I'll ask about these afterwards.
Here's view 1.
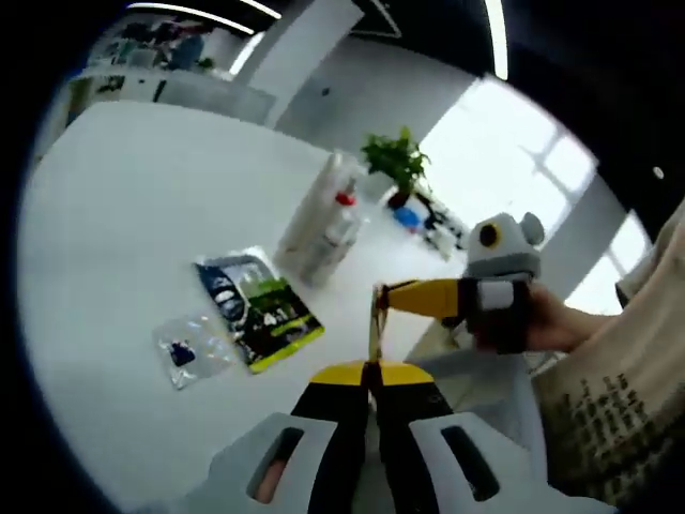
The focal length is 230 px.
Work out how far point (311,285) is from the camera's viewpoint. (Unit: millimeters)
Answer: approximately 334 millimeters
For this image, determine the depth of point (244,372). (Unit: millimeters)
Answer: approximately 177 millimeters
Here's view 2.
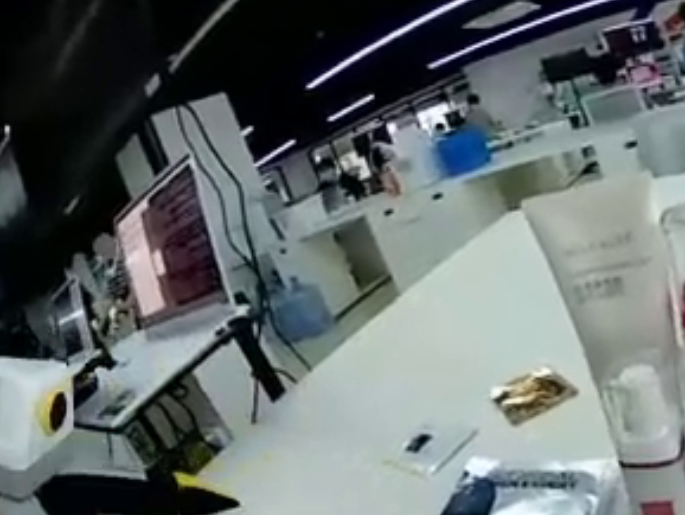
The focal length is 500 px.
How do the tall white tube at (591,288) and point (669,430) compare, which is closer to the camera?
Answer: point (669,430)
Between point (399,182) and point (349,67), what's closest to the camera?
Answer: point (399,182)
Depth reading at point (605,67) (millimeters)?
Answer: approximately 4087 millimeters
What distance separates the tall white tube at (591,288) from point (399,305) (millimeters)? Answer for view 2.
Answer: approximately 666 millimeters
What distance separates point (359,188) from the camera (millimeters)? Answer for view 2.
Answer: approximately 4434 millimeters
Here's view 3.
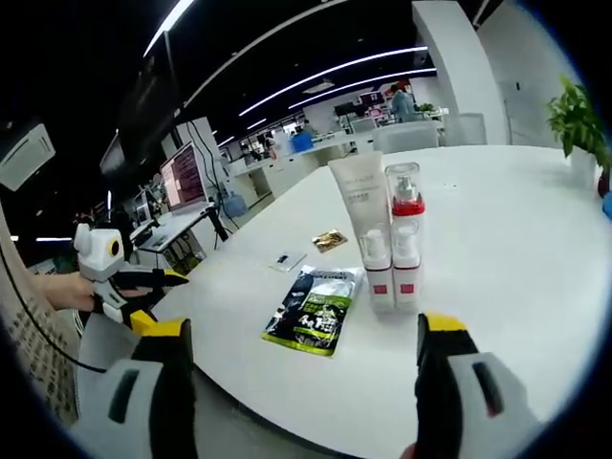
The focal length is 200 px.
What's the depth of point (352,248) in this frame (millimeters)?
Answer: approximately 383 millimeters
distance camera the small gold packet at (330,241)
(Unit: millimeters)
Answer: approximately 431 millimeters
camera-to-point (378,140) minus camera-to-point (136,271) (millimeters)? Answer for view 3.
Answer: approximately 910 millimeters
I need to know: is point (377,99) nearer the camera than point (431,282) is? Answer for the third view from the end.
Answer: no
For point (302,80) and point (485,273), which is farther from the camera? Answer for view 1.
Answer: point (302,80)
